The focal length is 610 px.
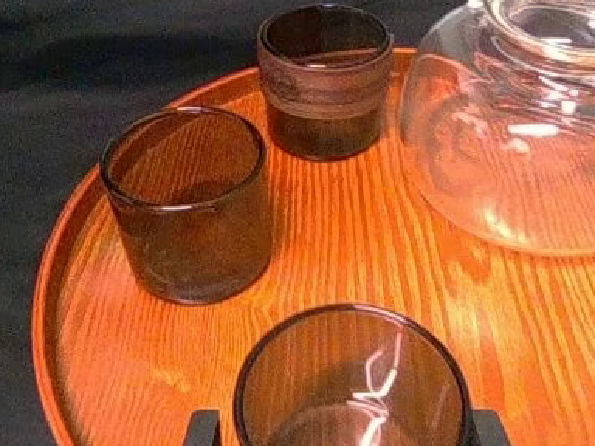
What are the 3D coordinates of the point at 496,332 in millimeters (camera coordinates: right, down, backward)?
(84, 46, -251)

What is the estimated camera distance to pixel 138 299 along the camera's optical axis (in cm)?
27.1

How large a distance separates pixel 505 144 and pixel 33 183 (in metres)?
0.247

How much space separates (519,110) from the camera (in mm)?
248

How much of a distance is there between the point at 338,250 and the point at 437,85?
88mm

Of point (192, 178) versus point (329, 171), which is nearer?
point (192, 178)

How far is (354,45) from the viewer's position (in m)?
0.351

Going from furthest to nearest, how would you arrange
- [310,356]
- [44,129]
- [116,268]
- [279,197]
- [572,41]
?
[44,129] → [279,197] → [116,268] → [572,41] → [310,356]

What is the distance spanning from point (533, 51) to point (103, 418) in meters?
0.221

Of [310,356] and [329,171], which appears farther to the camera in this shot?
[329,171]

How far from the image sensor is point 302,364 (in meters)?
0.201

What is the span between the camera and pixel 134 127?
265 millimetres

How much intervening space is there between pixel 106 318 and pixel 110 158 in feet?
0.224

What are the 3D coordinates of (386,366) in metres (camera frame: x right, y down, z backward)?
(0.030, 0.048, -0.201)

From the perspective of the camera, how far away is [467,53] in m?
0.270

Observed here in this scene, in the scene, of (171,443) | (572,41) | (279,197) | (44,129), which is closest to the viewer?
(171,443)

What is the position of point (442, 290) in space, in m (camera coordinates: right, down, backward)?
(0.065, 0.030, -0.269)

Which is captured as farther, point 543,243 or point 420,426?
point 543,243

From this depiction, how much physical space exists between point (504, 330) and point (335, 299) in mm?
73

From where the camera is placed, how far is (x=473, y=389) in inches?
9.12

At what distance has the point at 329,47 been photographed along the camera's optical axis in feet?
1.174

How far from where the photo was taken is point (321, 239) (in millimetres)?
296

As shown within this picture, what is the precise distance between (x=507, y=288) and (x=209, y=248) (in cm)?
13.2
